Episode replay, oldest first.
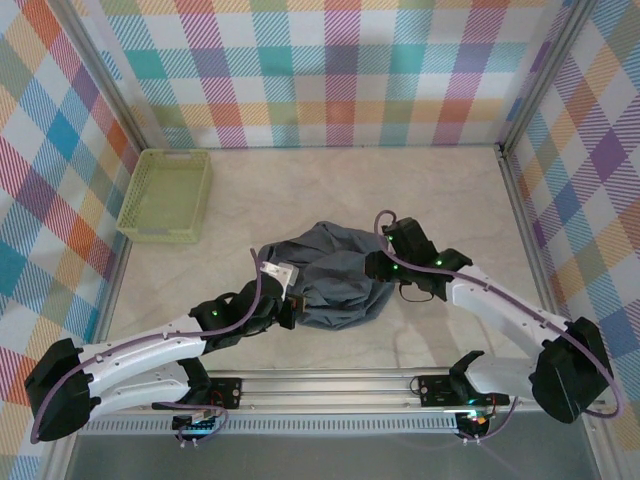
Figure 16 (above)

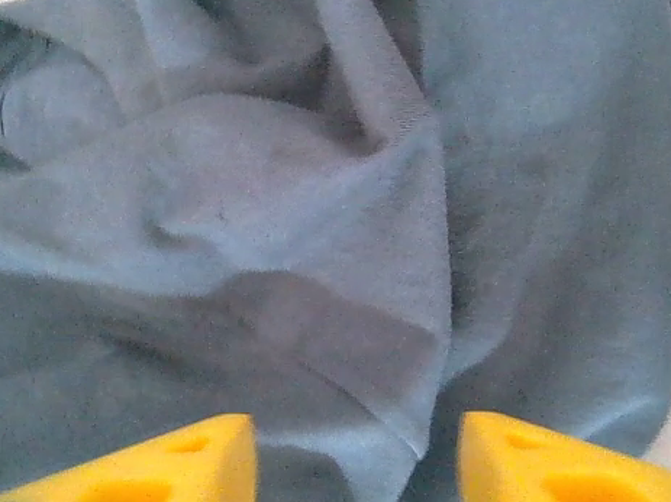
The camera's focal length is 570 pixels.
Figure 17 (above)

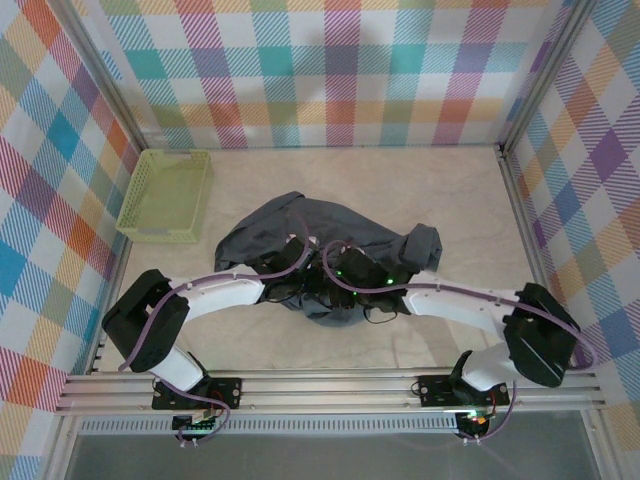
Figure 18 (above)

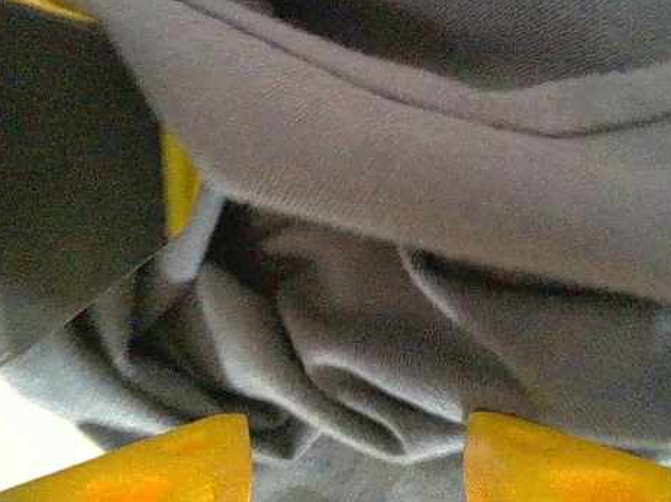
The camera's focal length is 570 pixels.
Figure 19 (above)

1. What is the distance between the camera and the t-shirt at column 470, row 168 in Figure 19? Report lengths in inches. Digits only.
2.8
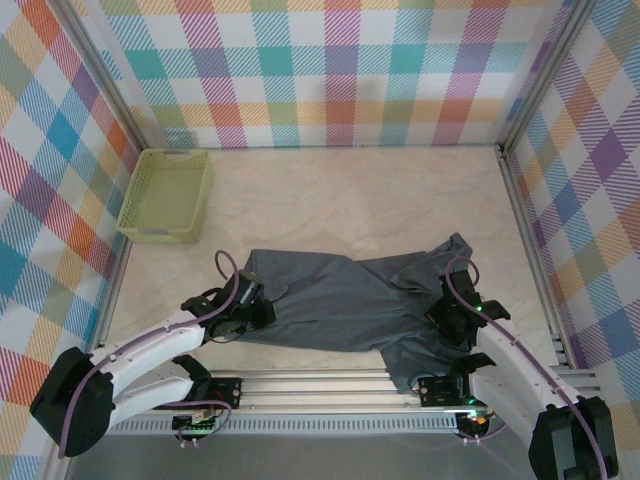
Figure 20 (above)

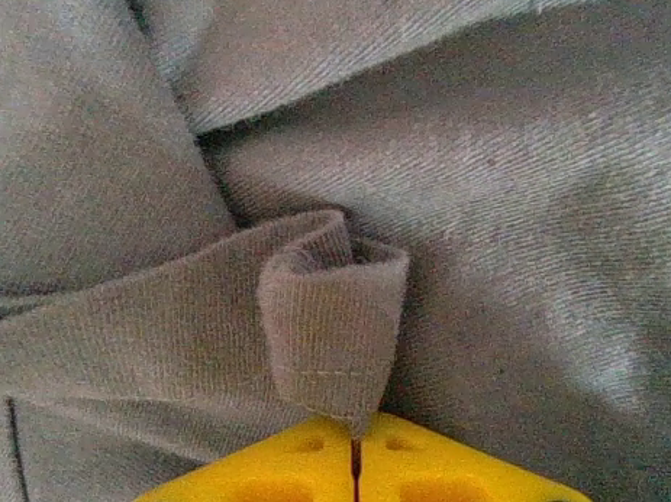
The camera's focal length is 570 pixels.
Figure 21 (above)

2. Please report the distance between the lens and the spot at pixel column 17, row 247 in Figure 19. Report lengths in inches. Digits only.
3.2
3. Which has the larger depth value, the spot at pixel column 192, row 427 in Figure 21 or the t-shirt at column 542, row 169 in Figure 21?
spot at pixel column 192, row 427 in Figure 21
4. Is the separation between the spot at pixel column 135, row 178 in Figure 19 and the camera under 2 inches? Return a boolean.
false
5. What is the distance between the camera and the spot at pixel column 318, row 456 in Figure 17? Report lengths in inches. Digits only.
6.7
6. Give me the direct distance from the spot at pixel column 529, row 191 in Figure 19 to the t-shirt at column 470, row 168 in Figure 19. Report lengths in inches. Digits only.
0.3
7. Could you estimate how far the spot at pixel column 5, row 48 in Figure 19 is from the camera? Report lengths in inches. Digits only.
2.7
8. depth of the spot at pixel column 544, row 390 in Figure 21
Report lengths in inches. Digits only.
3.4
